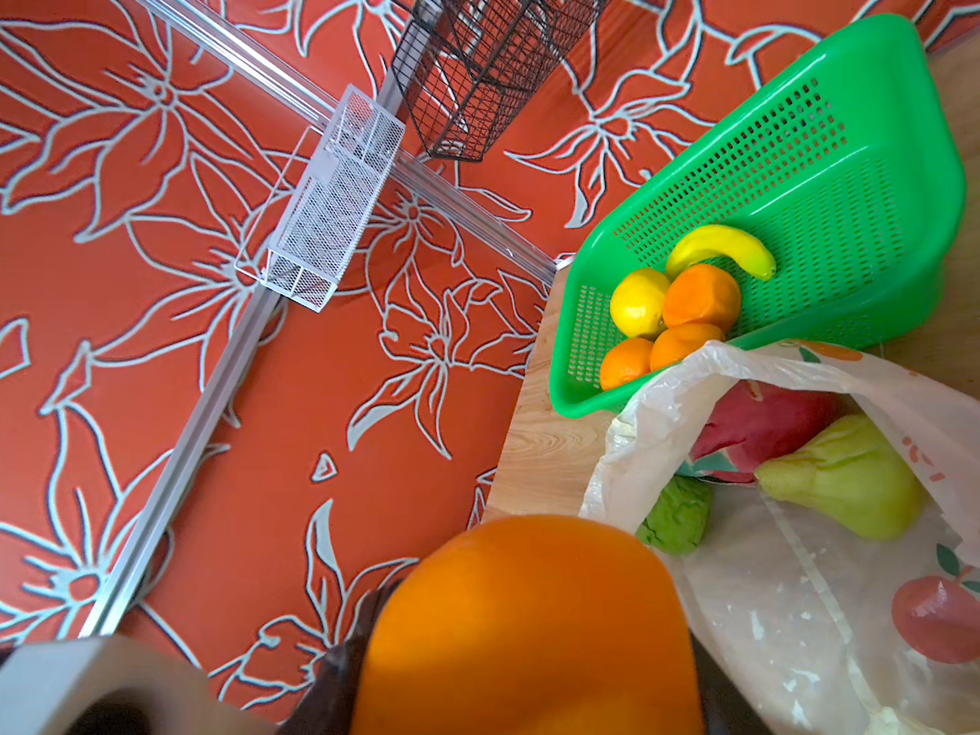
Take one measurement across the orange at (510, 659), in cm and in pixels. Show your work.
Actual size ≈ 5.5 cm
Edges: (365, 659), (692, 659)
Size in the image = 692 − 365 = 327 px
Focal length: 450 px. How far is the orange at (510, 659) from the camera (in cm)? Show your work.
Depth = focal length × actual size ÷ size in the image = 450 × 5.5 ÷ 327 = 7.6 cm
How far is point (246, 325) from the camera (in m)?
0.629
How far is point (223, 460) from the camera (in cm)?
61.1
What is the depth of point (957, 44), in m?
0.399
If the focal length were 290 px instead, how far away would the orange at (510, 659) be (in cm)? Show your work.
Depth = focal length × actual size ÷ size in the image = 290 × 5.5 ÷ 327 = 4.9 cm
